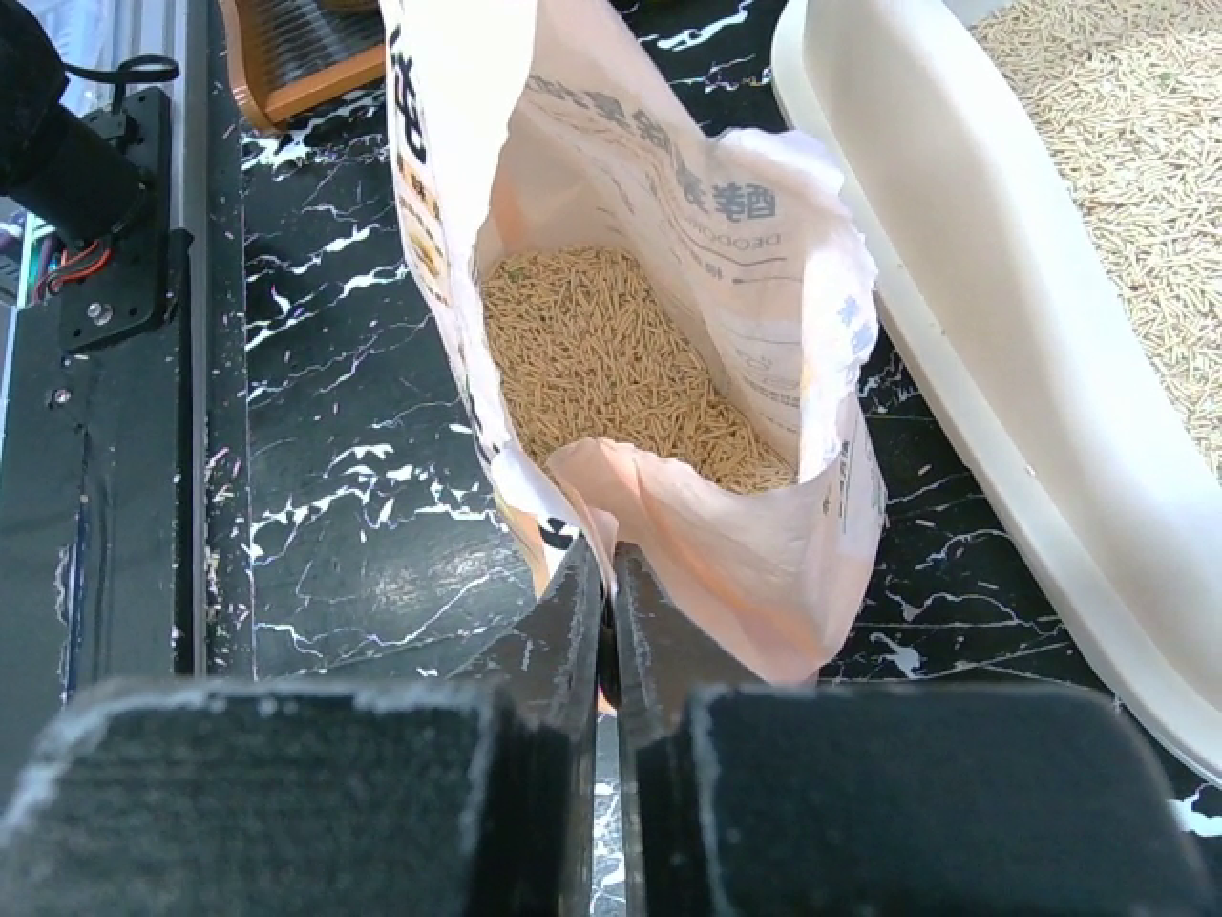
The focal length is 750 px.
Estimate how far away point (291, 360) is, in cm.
41.7
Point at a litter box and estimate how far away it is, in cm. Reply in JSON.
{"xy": [1003, 314], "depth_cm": 20.9}
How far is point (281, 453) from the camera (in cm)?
39.8
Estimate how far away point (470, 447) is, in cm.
37.0
